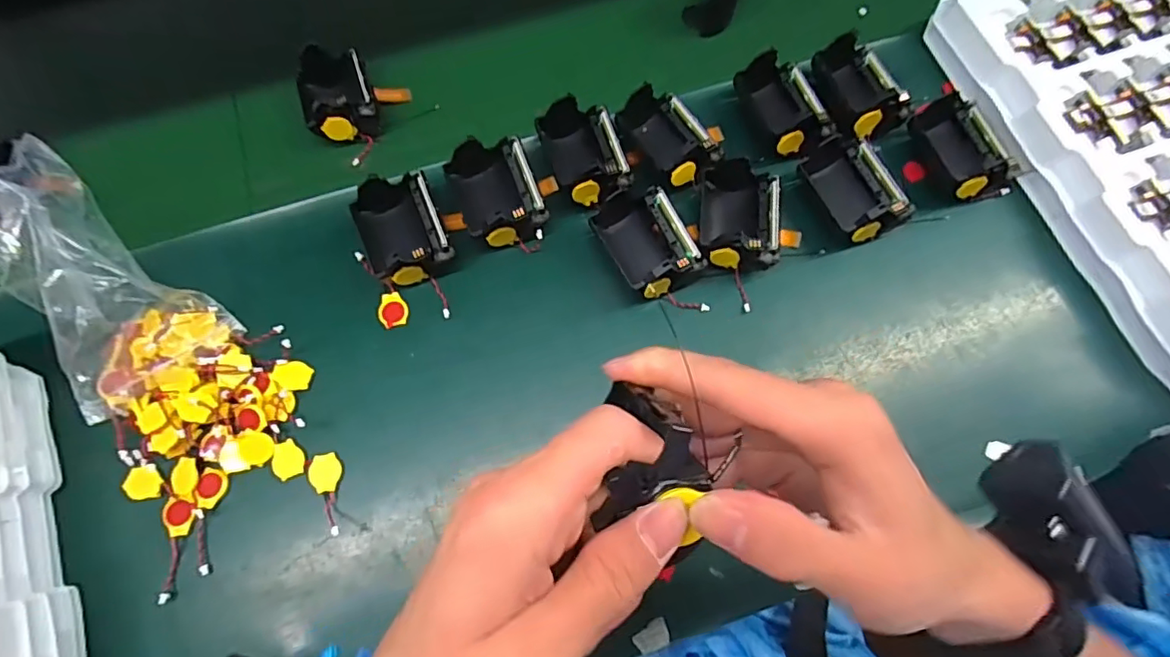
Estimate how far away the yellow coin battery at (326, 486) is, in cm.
34.8
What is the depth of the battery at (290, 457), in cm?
35.6
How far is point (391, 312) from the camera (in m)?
0.385
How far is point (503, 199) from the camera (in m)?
0.377
